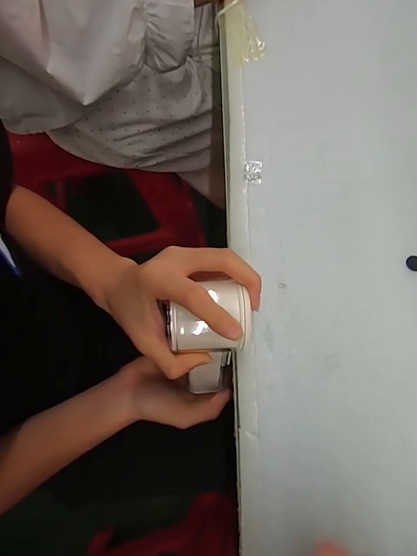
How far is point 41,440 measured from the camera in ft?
1.055

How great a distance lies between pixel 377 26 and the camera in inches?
15.68

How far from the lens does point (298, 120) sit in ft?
1.359

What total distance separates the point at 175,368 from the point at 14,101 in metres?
0.468

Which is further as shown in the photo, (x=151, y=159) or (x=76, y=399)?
(x=151, y=159)

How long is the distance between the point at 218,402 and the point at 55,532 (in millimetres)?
815

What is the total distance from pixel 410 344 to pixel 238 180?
8.63 inches

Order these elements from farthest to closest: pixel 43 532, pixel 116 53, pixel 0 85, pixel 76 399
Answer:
pixel 43 532
pixel 0 85
pixel 116 53
pixel 76 399

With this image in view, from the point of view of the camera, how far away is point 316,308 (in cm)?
26.9

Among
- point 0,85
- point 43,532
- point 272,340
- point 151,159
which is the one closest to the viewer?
point 272,340

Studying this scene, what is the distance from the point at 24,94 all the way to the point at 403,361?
1.874 ft

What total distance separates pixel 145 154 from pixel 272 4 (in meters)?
0.296

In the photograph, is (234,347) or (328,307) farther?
(328,307)

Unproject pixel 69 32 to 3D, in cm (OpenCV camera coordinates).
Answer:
(-14.8, -26.9, 37.7)

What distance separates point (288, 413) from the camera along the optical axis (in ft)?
0.814

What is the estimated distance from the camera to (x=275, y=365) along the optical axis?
25.7cm

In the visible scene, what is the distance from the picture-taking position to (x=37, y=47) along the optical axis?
341 millimetres

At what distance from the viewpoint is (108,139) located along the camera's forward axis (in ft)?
1.801

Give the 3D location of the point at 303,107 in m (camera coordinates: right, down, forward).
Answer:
(0.131, -0.225, 0.414)

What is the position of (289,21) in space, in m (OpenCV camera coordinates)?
(0.109, -0.329, 0.407)

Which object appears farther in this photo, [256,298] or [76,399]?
[76,399]

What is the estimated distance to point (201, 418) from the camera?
0.294 m

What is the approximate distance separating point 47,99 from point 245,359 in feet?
1.504
